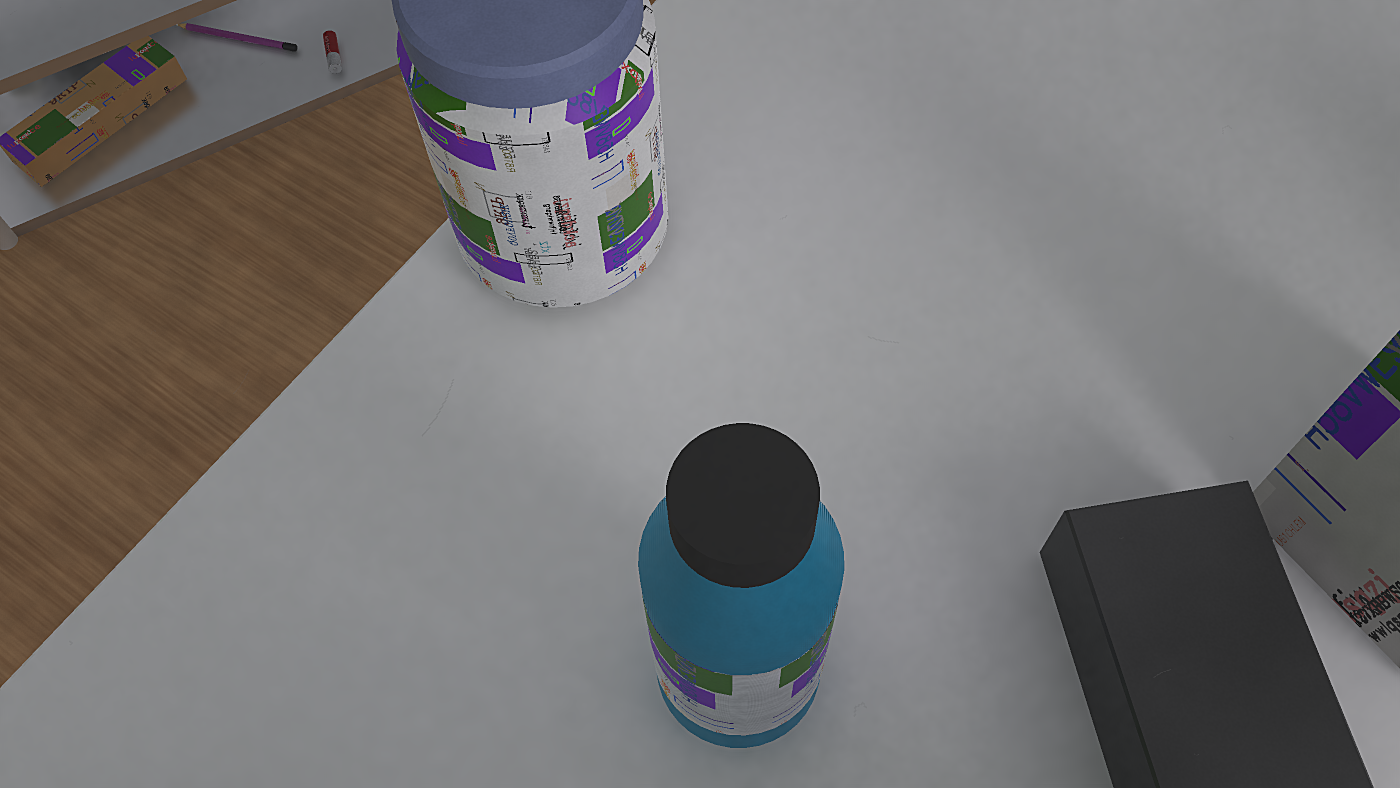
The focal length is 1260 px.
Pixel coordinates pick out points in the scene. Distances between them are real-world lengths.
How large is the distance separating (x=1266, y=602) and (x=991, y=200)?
0.162m

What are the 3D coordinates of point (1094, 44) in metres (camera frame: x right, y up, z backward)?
(0.142, 0.126, -0.455)

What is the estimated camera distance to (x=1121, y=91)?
44.4cm

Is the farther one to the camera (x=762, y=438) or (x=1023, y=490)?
(x=1023, y=490)

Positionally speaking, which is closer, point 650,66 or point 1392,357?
point 1392,357

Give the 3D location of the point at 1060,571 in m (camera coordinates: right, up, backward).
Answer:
(0.099, -0.049, -0.347)

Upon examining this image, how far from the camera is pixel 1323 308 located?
400 millimetres

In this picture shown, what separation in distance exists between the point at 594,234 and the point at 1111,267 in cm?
16.9

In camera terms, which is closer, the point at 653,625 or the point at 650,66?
the point at 653,625

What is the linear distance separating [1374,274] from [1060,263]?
100 mm

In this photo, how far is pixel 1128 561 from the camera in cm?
32.8

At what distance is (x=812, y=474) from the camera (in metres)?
0.246

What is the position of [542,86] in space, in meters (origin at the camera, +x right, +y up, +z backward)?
(-0.039, 0.077, -0.315)

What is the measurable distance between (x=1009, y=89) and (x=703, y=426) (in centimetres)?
17.1

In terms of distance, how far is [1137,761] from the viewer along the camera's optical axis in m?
0.311

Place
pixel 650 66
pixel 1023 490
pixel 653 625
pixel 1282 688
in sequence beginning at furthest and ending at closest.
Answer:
1. pixel 1023 490
2. pixel 650 66
3. pixel 1282 688
4. pixel 653 625

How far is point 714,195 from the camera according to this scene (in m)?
0.426

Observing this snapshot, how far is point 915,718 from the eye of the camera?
0.342m

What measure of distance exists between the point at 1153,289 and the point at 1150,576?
4.60 inches

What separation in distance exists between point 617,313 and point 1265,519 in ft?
0.666

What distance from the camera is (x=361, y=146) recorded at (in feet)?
4.318

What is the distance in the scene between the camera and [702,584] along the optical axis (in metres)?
0.255

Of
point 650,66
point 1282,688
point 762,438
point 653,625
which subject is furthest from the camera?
point 650,66
